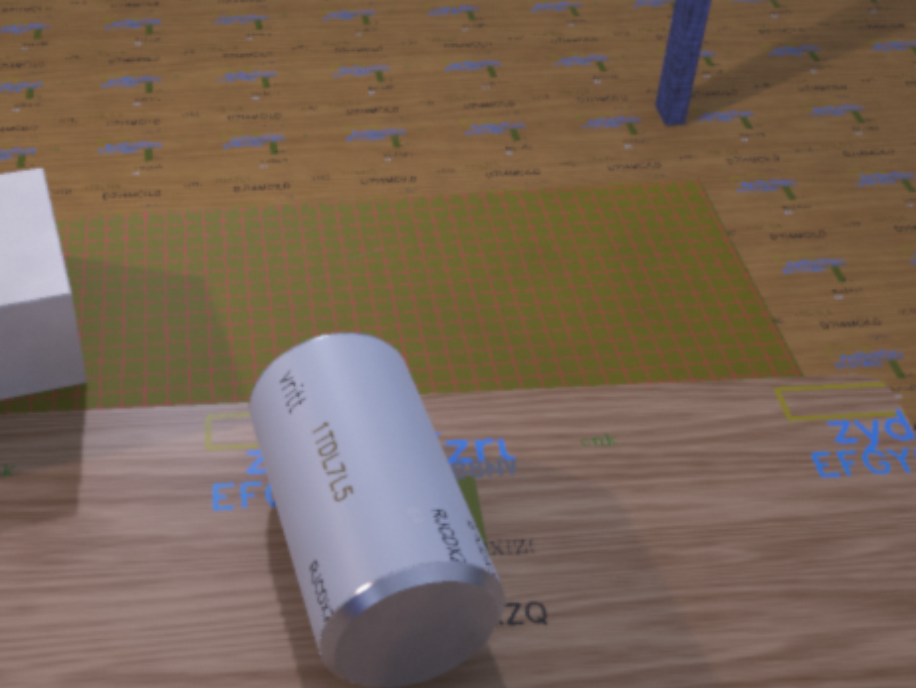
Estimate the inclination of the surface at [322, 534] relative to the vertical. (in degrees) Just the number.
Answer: 41
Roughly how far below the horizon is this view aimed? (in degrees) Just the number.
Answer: 43
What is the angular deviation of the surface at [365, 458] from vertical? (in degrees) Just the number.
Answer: 84
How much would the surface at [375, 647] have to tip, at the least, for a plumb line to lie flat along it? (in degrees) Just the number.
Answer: 0
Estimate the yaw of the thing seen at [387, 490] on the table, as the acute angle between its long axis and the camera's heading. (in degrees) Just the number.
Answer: 22
